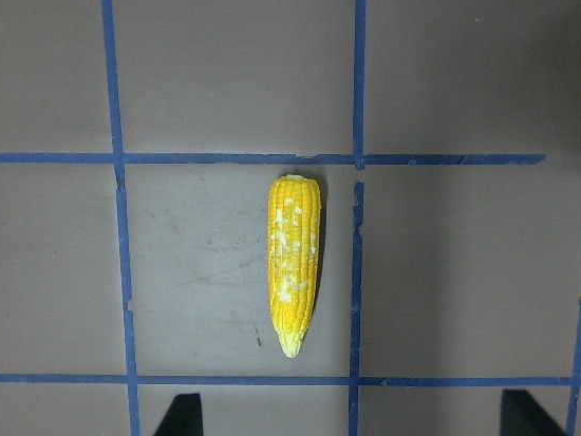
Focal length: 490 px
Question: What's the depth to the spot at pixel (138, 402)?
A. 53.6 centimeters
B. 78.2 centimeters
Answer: A

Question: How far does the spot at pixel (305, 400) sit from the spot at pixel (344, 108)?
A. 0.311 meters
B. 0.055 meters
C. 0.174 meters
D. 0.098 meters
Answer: A

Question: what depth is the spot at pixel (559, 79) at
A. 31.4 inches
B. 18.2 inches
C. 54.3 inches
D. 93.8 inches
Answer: B

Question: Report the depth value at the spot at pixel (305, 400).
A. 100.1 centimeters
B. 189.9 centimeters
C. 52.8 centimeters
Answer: C

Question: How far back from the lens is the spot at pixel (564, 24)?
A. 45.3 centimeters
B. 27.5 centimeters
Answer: A

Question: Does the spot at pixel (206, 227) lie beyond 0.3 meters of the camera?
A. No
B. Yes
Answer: B

